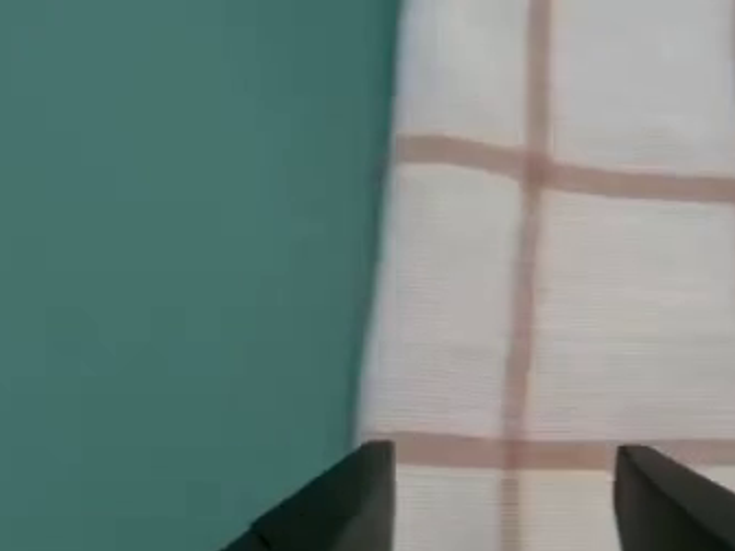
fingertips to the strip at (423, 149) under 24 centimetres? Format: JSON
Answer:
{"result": true}
